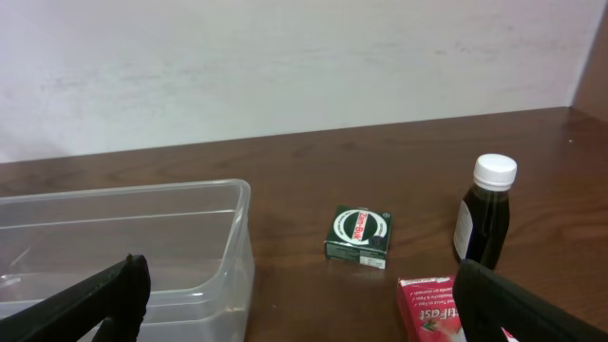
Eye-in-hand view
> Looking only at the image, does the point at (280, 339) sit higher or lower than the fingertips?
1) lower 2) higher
1
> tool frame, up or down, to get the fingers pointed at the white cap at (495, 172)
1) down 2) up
1
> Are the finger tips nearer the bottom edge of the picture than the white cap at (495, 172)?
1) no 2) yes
2
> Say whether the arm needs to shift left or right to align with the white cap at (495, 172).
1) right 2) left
1
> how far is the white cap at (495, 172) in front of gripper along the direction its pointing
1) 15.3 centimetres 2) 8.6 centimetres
1
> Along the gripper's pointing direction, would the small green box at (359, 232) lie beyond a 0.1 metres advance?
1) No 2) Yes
2
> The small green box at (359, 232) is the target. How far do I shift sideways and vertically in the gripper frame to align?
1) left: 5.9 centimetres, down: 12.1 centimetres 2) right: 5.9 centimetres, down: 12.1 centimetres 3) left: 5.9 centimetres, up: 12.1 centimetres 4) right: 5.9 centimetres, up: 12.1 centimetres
2
